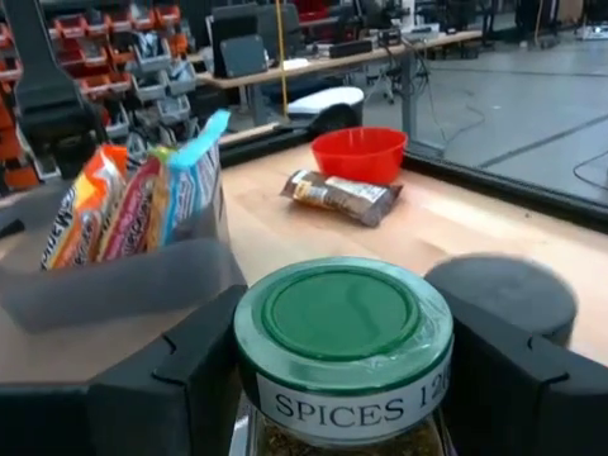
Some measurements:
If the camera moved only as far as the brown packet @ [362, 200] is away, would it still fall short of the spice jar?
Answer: no
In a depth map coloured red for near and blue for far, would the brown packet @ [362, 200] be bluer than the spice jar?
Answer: yes
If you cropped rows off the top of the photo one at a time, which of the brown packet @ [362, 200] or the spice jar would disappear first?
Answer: the brown packet
